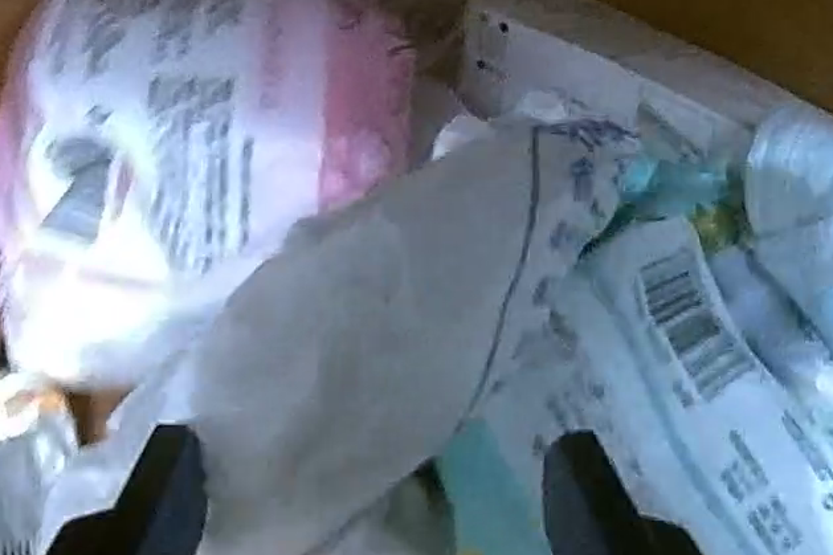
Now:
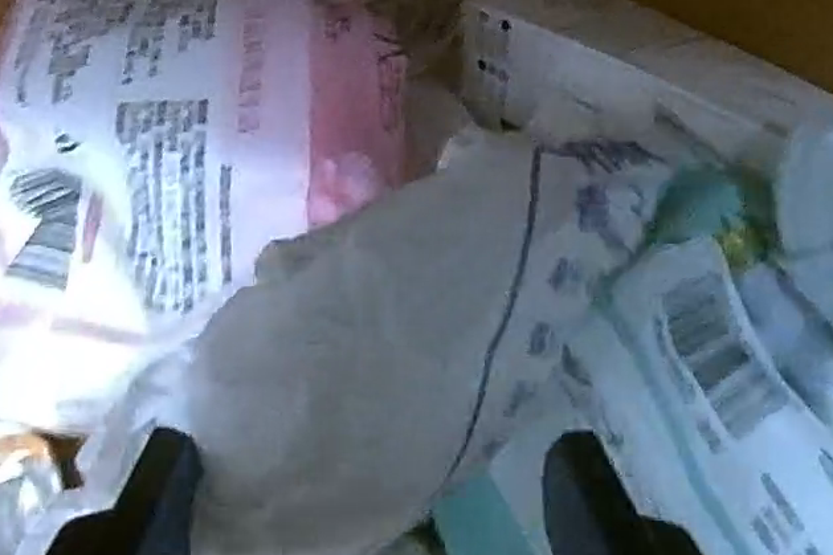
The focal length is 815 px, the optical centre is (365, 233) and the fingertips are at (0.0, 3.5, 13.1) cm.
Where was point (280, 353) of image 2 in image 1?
[294, 319]
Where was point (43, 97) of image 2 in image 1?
[78, 71]
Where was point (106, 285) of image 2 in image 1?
[132, 241]
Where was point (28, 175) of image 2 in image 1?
[61, 142]
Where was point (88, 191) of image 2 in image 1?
[118, 157]
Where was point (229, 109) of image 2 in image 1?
[252, 88]
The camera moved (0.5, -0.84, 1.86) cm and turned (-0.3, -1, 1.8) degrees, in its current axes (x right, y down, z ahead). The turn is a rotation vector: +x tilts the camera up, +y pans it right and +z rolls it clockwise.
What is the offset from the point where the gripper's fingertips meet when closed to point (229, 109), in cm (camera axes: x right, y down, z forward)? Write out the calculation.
In image 1: (252, 88)
Lens distortion: small
Corrected for the turn = (252, 88) rotated by (0.3, 1, -1.8) degrees = (262, 87)
Disparity in x = 262 − 229 = 33 px
Pixels from centre = 262 − 365 = -103 px
Depth = (focal length × move right − pixels from centre × move ahead) ÷ disparity = (815 × 0.5 − (-103) × 1.86) ÷ 33 = (407.5 − (-191.58)) ÷ 33 = 599.08 ÷ 33 = 18.2 cm
Right of the camera = (x − centre x) × depth ÷ focal length = (229 − 365) × 18.2 ÷ 815 = -3.0 cm
Down from the camera = (y − centre y) × depth ÷ focal length = (109 − 233) × 18.2 ÷ 815 = -2.8 cm
From the fingertips = (right, down, depth) − fingertips = (-3.0, -2.8, 18.2) − (0.0, 3.5, 13.1) = (-3.0, -6.3, 5.1) cm
Between the fingers? no
